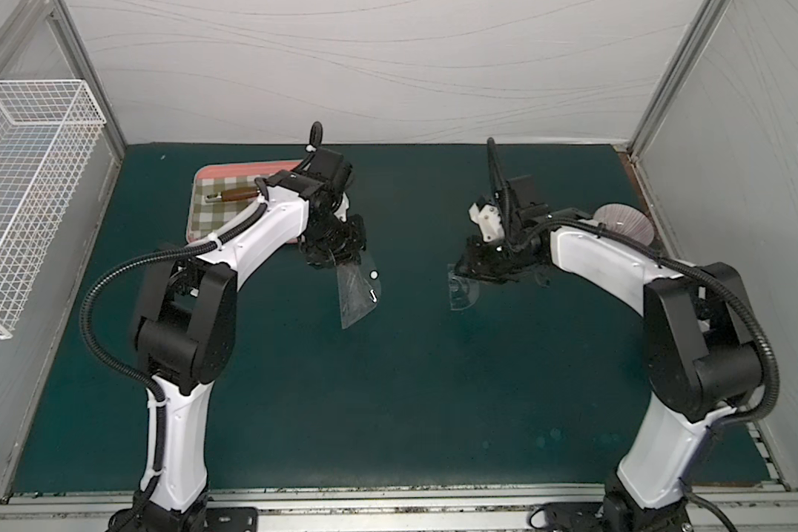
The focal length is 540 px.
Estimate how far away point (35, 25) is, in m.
0.888
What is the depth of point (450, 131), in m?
1.238
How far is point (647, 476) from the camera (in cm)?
62.5
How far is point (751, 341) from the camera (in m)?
0.516
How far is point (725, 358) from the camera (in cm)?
50.7
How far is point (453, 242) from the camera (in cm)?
87.5
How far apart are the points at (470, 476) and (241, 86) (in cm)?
82.8
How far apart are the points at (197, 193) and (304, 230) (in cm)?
51.8
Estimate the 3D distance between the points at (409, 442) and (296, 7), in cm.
76.9
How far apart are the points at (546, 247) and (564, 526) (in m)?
0.395
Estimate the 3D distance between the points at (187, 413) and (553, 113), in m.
0.977
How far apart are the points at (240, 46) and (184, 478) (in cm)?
75.5
